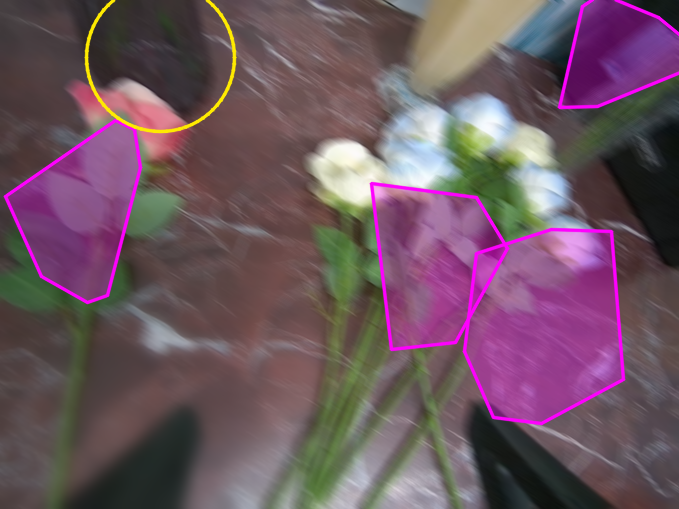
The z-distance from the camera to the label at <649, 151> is 47.9 cm.
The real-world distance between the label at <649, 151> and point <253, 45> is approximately 63.4 cm.
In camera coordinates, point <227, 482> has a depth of 21.7 cm.
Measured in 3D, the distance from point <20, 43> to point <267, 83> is 22.2 cm.
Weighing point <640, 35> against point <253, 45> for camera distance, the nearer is point <253, 45>.
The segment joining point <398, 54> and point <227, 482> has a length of 51.9 cm.
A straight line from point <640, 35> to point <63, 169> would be 77.0 cm long.
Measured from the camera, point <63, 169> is 23.9 cm away.
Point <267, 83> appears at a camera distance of 33.3 cm.
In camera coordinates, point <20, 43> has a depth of 25.2 cm.
